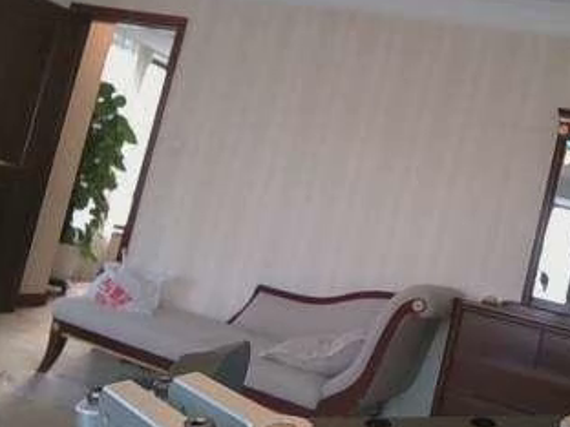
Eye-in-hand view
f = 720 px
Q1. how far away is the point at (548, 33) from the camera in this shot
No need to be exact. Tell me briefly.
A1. It's 3.6 m away.

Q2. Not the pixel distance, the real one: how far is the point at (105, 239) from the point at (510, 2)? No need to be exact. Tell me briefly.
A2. Approximately 3.6 m.

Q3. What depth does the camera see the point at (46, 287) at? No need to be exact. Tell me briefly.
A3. Looks like 5.3 m.

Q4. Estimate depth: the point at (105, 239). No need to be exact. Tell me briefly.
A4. Roughly 5.8 m from the viewpoint.

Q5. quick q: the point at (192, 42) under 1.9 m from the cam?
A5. no

